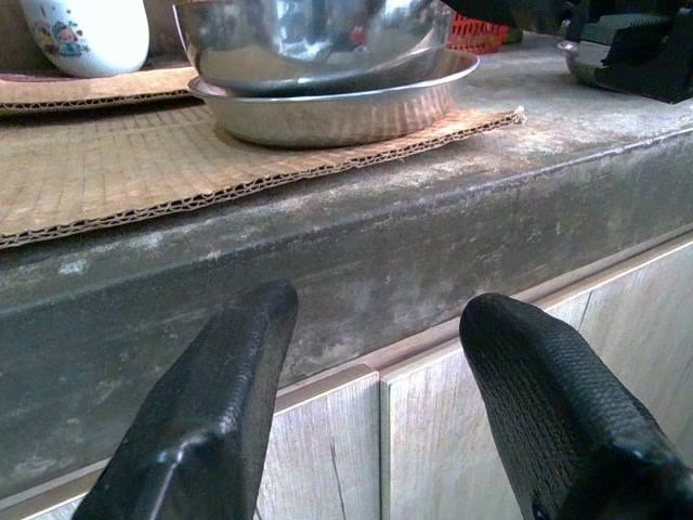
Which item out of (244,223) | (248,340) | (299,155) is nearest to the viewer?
(248,340)

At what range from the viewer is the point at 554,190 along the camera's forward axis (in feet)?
0.703

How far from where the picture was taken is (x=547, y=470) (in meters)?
0.065

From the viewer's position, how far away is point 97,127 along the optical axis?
0.288 metres

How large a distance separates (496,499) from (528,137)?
29.3cm

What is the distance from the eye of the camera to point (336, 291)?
183 millimetres

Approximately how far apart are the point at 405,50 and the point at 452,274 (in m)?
0.109

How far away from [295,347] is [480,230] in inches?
3.93

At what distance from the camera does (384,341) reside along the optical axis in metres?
0.212

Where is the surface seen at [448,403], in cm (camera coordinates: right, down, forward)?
(6.0, 8.5, 25.9)

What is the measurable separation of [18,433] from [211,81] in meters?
0.167

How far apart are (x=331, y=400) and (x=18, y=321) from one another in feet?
0.442

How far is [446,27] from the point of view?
0.740 feet

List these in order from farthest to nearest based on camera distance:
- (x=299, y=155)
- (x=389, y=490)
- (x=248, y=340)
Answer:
(x=389, y=490), (x=299, y=155), (x=248, y=340)

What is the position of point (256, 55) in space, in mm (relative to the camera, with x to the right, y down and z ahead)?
(-41, -91, 194)

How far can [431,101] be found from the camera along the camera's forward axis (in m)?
0.212

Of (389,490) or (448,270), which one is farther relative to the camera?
(389,490)

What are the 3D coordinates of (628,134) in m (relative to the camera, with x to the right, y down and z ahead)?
(0.157, -0.070, 0.243)

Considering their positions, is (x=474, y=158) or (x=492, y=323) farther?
(x=474, y=158)

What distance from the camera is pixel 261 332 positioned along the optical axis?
7.5cm

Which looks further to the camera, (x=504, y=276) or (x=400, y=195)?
(x=504, y=276)

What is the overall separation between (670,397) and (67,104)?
2.027 feet

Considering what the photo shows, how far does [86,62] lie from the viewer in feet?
1.544
